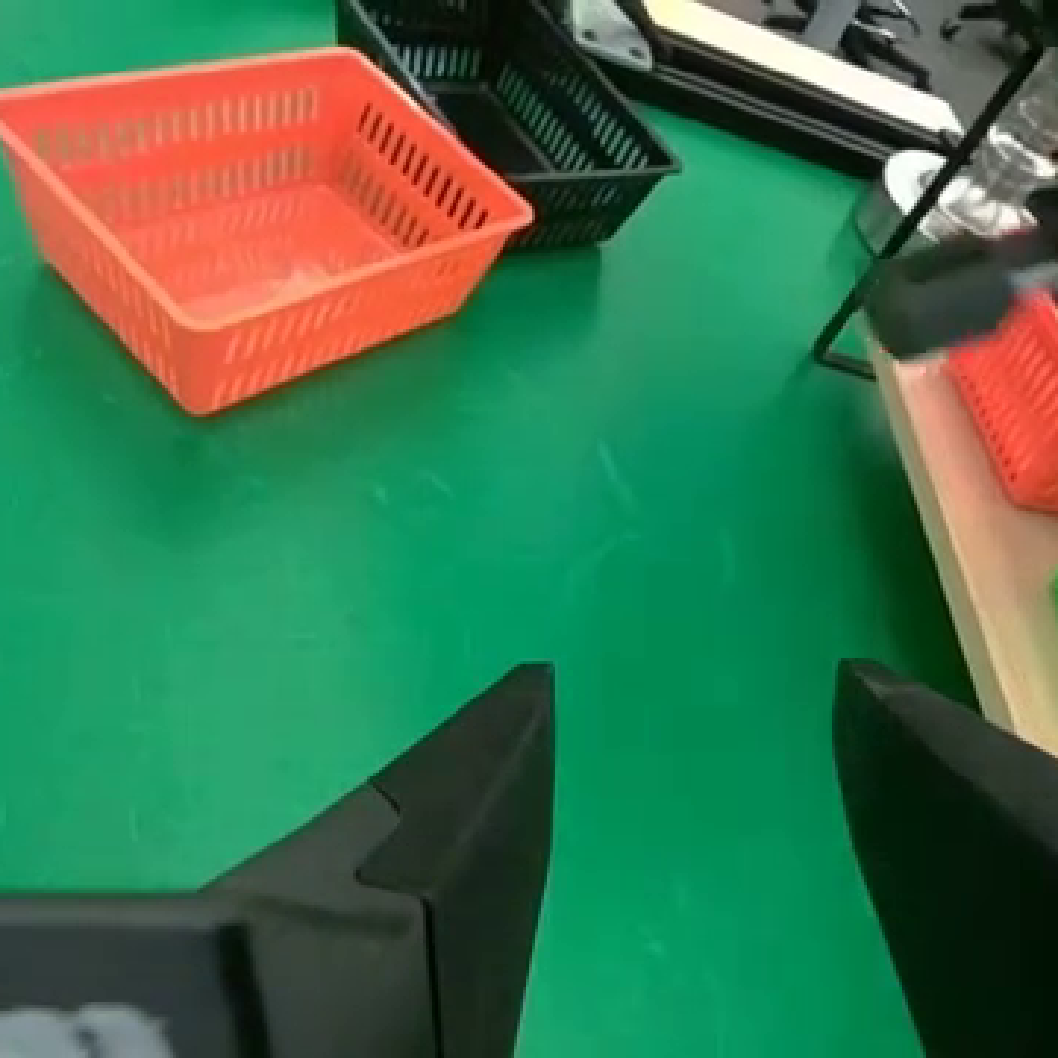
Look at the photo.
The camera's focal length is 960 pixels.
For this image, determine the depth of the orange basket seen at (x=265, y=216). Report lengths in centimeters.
The camera sees the orange basket seen at (x=265, y=216) at a depth of 38 cm.
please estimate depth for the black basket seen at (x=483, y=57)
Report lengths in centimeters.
From the lens, the black basket seen at (x=483, y=57) is about 49 cm away.
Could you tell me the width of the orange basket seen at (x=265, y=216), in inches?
The orange basket seen at (x=265, y=216) measures 6 in across.
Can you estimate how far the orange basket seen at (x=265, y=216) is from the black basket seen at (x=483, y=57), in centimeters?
A straight line from the black basket seen at (x=483, y=57) to the orange basket seen at (x=265, y=216) would be 18 cm long.
